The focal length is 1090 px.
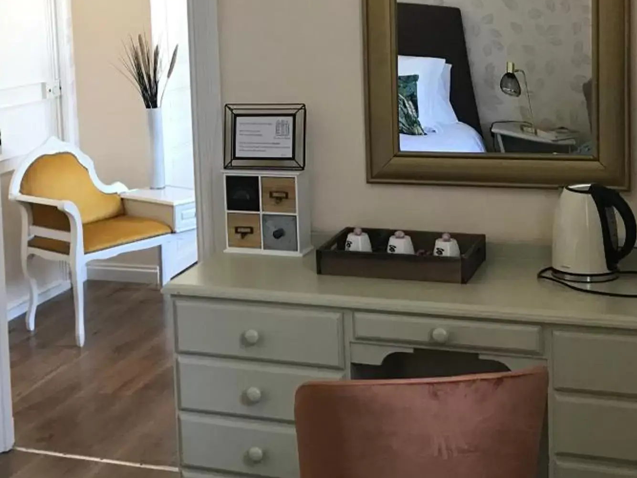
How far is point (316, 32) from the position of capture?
312 cm

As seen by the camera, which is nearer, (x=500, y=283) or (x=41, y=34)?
(x=500, y=283)

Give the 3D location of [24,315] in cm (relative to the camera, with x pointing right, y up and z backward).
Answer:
(-146, -39, -532)

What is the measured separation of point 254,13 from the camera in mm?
3155

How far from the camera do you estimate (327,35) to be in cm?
312

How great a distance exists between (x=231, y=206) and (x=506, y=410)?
3.78ft

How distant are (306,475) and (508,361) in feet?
2.03

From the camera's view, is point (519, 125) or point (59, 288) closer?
point (519, 125)

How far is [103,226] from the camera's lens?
5178 mm

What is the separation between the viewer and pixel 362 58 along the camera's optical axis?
3.10m

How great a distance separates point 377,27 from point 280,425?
3.68 feet

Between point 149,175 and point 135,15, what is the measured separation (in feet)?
2.75

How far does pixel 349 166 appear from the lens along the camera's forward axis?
10.5ft

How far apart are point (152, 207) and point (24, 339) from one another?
91 cm

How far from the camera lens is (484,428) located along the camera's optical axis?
2276 mm

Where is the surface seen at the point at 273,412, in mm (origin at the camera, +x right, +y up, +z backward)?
(-121, -442, -2864)

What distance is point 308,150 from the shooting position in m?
3.20

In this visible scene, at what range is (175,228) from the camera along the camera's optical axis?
209 inches

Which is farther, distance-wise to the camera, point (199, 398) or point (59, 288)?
point (59, 288)

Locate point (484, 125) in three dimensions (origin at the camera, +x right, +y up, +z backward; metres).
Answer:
(0.45, 0.32, -3.06)

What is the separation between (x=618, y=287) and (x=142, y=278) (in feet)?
11.5
